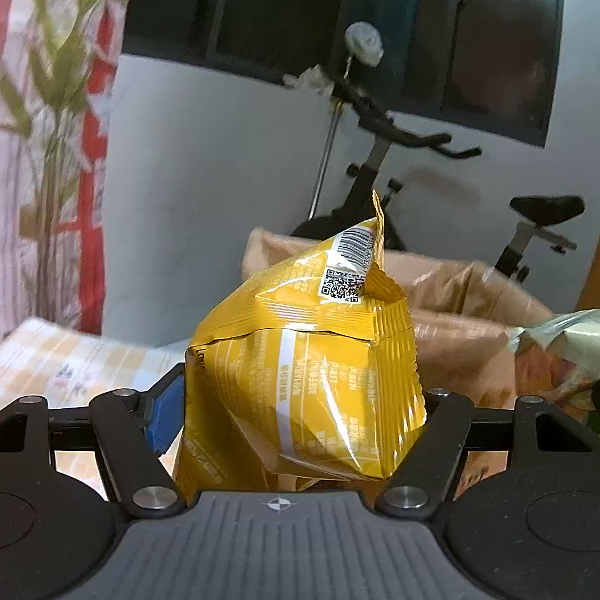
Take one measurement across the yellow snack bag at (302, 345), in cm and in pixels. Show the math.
True size ≈ 7.0 cm
Opposite edges: (186, 359), (413, 332)
Size in pixels = √((413 - 186)² + (359 - 332)²) = 229 px
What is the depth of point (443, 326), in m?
0.298
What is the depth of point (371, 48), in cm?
164.0
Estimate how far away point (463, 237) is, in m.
1.483
